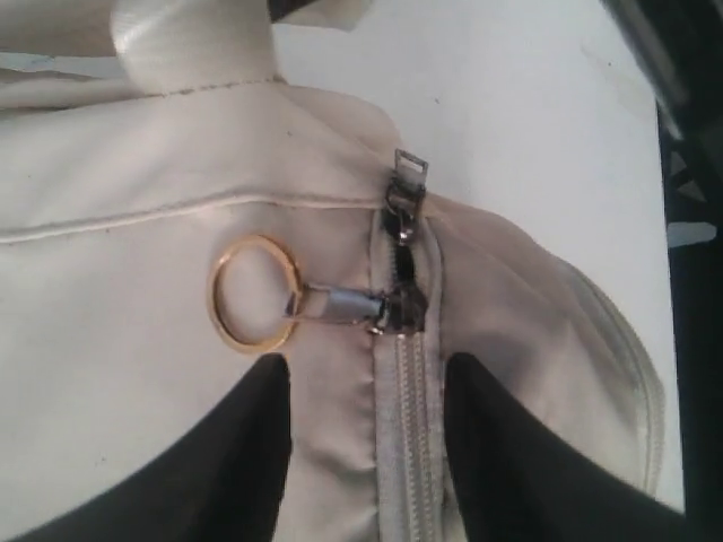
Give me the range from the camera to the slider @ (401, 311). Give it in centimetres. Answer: 13.6
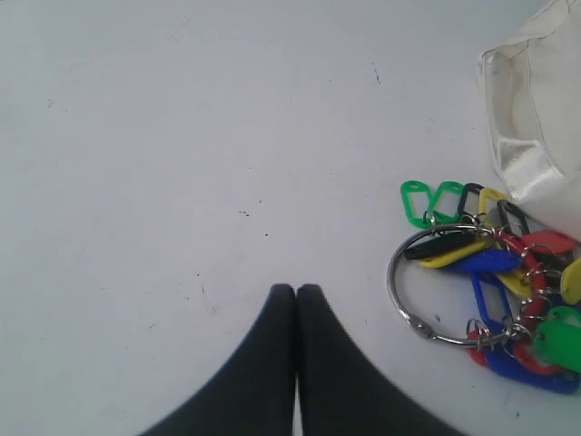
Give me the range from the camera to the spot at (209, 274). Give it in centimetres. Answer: 28.9
